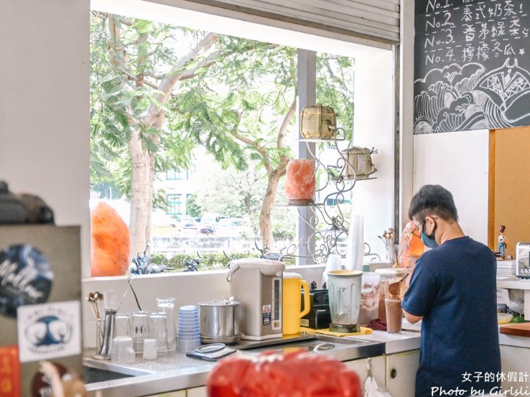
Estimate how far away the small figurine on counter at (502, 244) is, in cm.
420.3
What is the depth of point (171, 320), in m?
3.053
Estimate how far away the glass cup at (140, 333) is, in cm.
296.5
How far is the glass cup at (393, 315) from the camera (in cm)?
352.0
